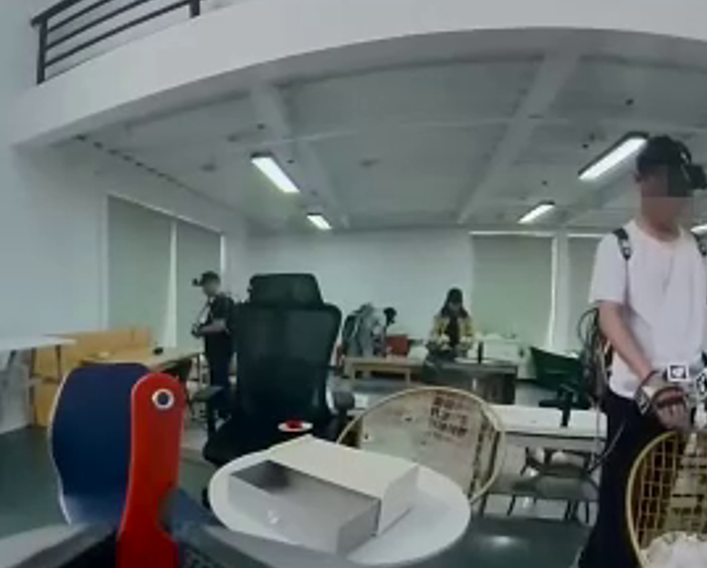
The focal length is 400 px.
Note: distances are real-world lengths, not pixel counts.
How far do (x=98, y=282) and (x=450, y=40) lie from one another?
3.545 meters

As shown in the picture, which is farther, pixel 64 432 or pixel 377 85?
pixel 377 85

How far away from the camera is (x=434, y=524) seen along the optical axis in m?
0.642

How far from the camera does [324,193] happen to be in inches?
216.19

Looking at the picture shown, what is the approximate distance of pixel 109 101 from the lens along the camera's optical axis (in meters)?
2.228

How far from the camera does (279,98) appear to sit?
2951mm

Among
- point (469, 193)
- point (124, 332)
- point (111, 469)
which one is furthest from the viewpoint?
point (469, 193)

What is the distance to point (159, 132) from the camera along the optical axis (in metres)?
3.366

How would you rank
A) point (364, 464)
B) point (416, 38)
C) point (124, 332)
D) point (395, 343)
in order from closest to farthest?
point (364, 464) < point (416, 38) < point (124, 332) < point (395, 343)

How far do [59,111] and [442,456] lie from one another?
4.226 metres

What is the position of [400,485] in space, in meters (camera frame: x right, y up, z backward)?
(0.097, -0.323, -0.651)

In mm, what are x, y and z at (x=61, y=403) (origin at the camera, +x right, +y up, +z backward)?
(-793, -340, -871)

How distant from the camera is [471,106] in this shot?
344.0 centimetres

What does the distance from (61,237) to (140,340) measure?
61.21 inches

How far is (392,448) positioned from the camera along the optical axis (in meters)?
3.645

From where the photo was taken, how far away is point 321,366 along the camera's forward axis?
185.2 centimetres

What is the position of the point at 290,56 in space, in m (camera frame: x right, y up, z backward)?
(-0.251, 1.241, -2.102)

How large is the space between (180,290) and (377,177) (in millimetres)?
2938

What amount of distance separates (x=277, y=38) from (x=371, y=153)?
235.0 centimetres

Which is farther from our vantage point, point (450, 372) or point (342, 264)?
point (342, 264)

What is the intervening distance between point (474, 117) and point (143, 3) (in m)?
2.693

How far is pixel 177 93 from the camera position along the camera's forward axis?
2.253 metres
